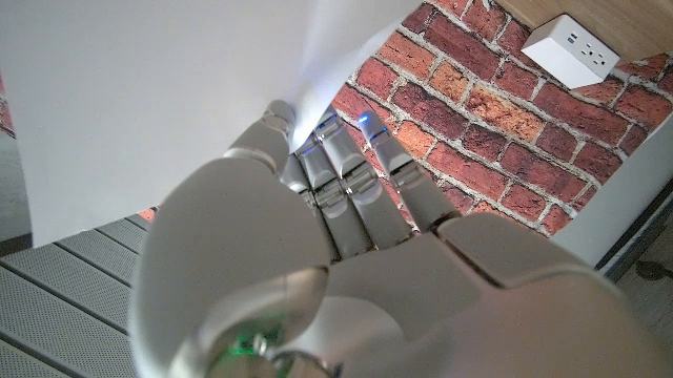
- distance to the surface at (99, 237) minus distance to the surface at (558, 39): 87.8 cm
- distance to the surface at (86, 353) minus distance to the surface at (450, 150): 34.4 cm
- 3D dist the surface at (558, 39) to the surface at (493, 198): 30.9 cm
- the surface at (596, 21) distance from viewpoint: 41.9 cm
- 3D dist the surface at (450, 150) to the surface at (99, 237): 180.2 cm
- the surface at (481, 162) z-depth: 56.2 cm
- direct distance the surface at (596, 21)–the surface at (481, 162): 28.1 cm
